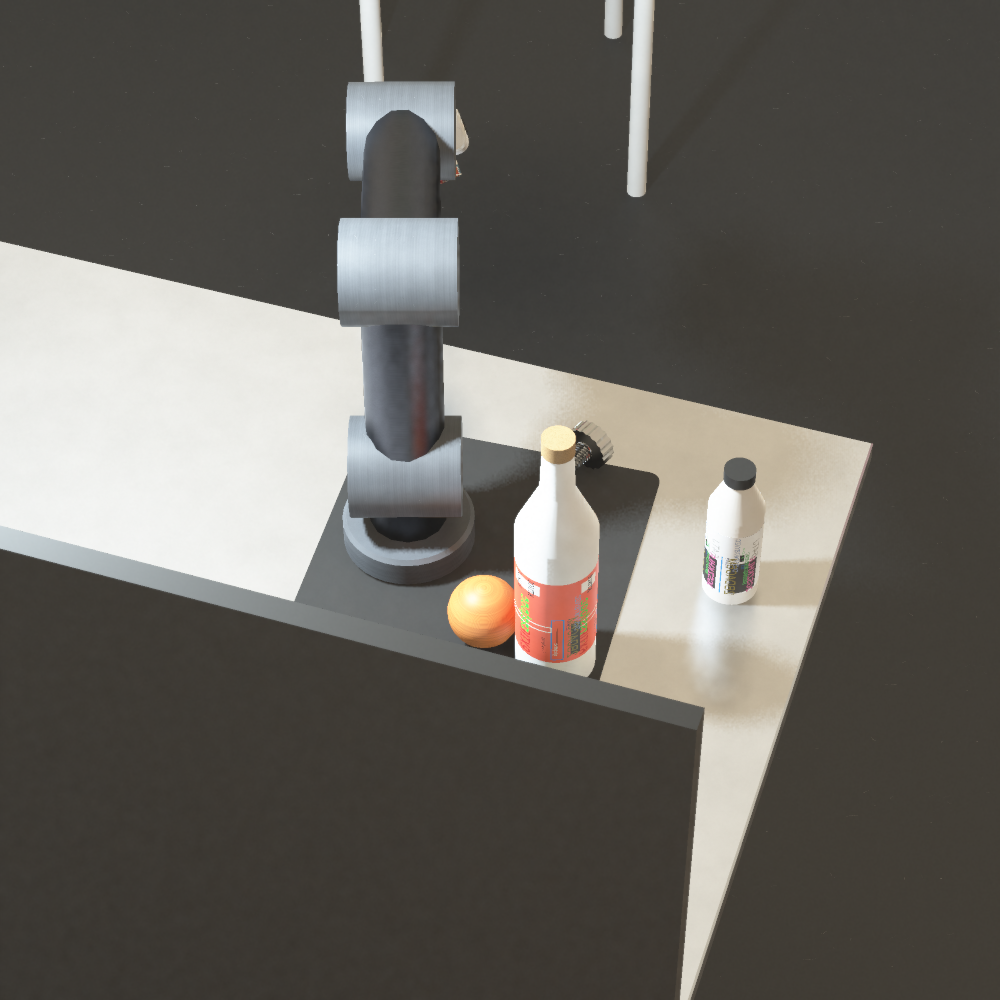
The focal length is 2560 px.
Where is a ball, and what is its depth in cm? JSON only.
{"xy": [482, 611], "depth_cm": 238.4}
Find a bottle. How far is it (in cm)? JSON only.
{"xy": [734, 535], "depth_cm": 239.5}
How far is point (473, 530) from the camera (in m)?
2.502
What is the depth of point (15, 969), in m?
2.297
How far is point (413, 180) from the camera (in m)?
2.408
